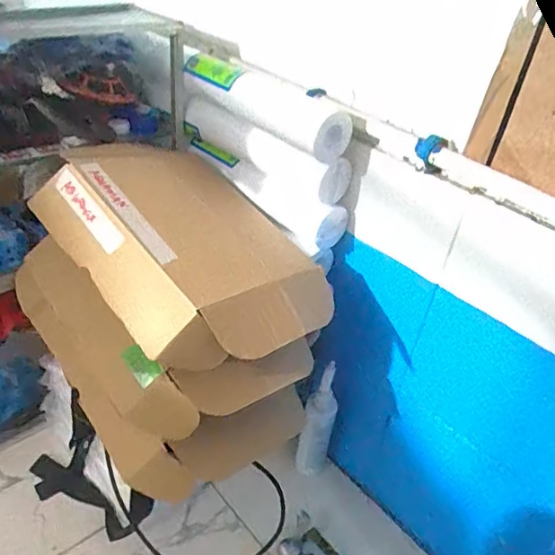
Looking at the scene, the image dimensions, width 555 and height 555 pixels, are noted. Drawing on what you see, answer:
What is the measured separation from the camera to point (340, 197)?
0.678 metres

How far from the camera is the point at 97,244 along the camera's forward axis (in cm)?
60.7

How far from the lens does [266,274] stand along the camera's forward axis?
63.1cm

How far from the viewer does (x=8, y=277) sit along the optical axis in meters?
0.724

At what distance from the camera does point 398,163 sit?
0.625 meters

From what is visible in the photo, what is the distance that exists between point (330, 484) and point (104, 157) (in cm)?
62.9

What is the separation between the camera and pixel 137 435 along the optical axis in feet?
1.990

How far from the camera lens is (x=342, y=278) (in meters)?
0.759

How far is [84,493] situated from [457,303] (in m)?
0.642

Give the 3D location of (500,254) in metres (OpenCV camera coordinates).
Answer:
(0.250, -0.026, 0.576)

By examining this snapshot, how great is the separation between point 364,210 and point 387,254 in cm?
6.7

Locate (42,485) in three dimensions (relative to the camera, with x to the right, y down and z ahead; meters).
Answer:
(-0.380, 0.336, 0.832)

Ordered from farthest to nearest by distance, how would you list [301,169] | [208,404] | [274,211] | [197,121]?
[197,121], [274,211], [301,169], [208,404]

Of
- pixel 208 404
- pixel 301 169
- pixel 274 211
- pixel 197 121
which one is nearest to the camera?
pixel 208 404

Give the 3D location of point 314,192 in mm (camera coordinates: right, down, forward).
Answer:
(47, -107, 652)

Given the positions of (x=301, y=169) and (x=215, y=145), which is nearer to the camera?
(x=301, y=169)

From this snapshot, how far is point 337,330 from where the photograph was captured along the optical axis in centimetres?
79.4

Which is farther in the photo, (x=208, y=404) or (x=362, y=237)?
(x=362, y=237)

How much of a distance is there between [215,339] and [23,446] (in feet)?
1.716

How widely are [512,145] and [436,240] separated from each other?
0.471 feet

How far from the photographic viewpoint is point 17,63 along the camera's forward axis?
76.7 centimetres

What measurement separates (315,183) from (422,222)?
139 mm

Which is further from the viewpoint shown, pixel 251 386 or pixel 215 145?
pixel 215 145
